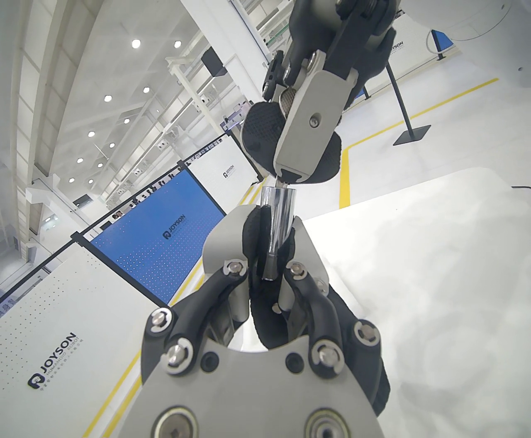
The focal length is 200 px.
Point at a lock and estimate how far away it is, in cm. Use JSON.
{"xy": [276, 224], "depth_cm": 10.0}
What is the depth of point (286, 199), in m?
0.100
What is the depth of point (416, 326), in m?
0.300
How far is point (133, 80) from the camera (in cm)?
437.6
